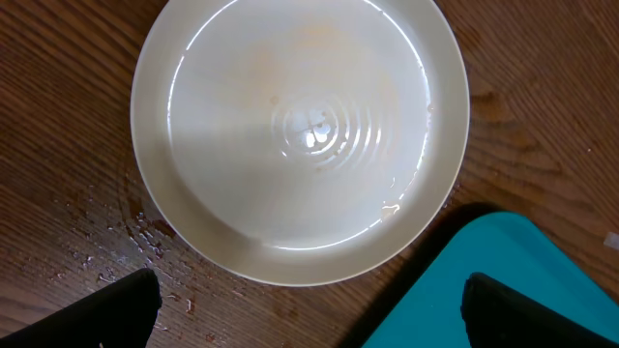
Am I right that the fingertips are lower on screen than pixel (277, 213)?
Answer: yes
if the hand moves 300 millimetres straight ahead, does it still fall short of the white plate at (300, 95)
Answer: no
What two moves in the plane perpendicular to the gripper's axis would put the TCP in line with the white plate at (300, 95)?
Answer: left: 6 millimetres / up: 32 millimetres
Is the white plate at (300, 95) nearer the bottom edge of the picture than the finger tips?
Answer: no
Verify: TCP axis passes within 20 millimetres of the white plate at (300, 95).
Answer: no
